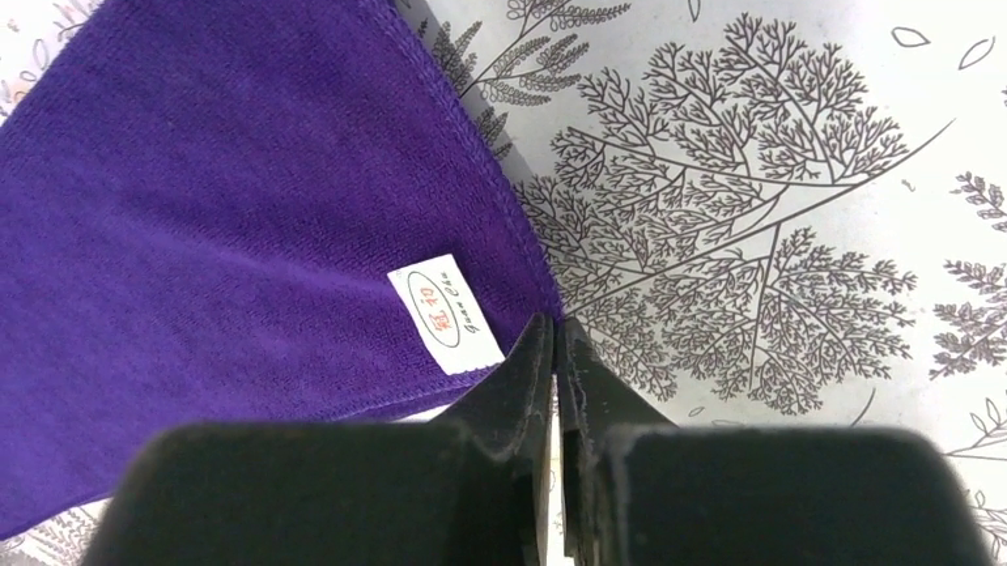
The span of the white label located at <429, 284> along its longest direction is 38 mm.
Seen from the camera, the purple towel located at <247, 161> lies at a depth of 168 mm.
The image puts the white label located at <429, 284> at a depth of 167 mm.
